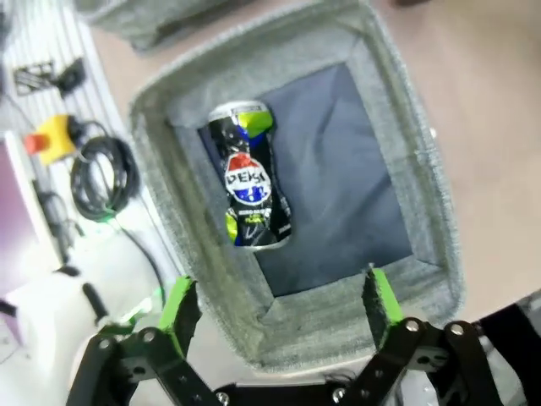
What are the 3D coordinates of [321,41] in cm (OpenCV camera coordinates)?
(4.6, -15.3, 25.1)

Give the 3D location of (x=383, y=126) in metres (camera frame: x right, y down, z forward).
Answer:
(0.103, -0.076, 0.263)

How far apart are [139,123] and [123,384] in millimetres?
217

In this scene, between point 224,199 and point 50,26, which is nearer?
point 224,199

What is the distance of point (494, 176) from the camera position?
0.262 metres

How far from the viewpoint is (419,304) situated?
25.4 centimetres

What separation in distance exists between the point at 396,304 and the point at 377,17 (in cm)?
18.6

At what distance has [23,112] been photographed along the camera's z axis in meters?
0.518

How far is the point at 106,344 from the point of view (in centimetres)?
8.7

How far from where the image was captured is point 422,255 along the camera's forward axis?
0.284 m

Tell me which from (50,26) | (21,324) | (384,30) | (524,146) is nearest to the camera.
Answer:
(384,30)

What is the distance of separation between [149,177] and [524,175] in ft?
1.245

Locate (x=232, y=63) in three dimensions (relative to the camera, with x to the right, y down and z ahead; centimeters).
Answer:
(-3.6, -13.7, 26.6)

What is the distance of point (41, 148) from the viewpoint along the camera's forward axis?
1.436 ft

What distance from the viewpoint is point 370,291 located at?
0.428ft

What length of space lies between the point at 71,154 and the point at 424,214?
579mm

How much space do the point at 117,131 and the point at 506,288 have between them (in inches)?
24.97

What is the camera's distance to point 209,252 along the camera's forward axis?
30.1 cm

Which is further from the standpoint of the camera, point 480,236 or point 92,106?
point 92,106

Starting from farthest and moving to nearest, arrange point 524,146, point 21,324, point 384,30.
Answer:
point 21,324 → point 524,146 → point 384,30

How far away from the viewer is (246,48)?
0.248 meters

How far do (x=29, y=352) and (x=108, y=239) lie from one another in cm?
25.1

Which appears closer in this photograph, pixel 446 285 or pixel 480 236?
pixel 446 285
